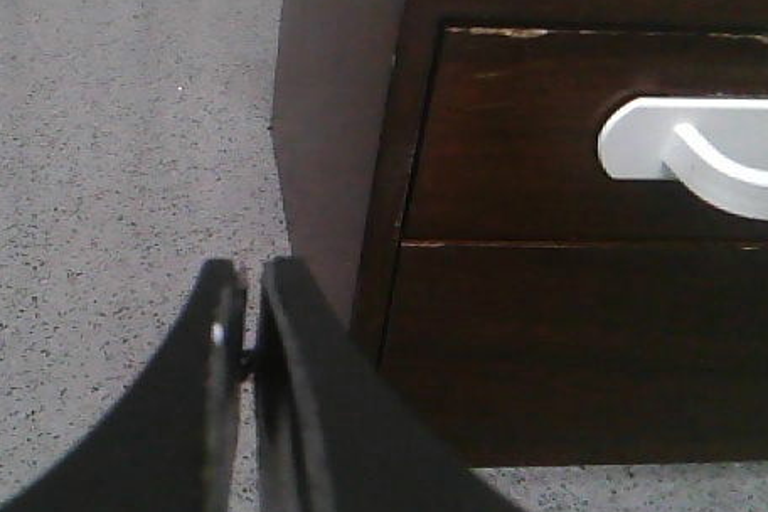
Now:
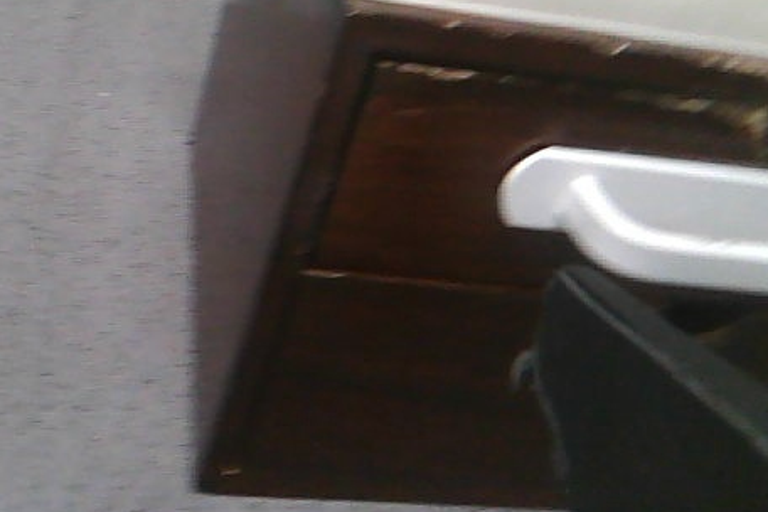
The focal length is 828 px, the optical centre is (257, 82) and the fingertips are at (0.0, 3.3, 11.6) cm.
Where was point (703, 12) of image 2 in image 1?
out of view
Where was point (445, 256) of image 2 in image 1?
[547, 216]
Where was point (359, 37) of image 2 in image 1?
[425, 5]
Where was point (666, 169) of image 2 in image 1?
out of view
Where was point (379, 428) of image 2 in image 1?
[503, 394]
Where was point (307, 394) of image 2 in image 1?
[424, 365]
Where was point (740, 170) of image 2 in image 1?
out of view
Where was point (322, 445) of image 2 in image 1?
[449, 414]
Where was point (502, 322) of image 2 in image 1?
[618, 278]
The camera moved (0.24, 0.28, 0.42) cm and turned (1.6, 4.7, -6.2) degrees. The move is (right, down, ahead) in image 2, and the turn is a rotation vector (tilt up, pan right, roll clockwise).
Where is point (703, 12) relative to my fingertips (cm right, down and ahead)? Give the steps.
Same point in image 1: out of view, so can't triangulate
Depth by eye ≈ 26.3 cm
Right of the camera ≈ 14.0 cm
Down from the camera ≈ -2.2 cm
From the fingertips = (right, down, depth) − fingertips = (14.0, -2.2, 26.3) − (0.0, 3.3, 11.6) = (14.0, -5.5, 14.7) cm
Between the fingers? no
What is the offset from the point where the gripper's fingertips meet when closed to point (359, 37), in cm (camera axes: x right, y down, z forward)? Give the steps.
Same point in image 1: (425, 5)
Lens distortion: small
Corrected for the turn = (425, 5) rotated by (-1.6, -4.7, 6.2) degrees = (361, 44)
Shift in y = 44 − 37 = 7 px, too small to triangulate
Depth by eye ≈ 24.7 cm
Right of the camera = (x − centre x) × depth ÷ focal length = (359 − 257) × 24.7 ÷ 828 = 3.0 cm
Down from the camera = (y − centre y) × depth ÷ focal length = (37 − 82) × 24.7 ÷ 828 = -1.3 cm
From the fingertips = (right, down, depth) − fingertips = (3.0, -1.3, 24.7) − (0.0, 3.3, 11.6) = (3.0, -4.6, 13.1) cm
Between the fingers? no
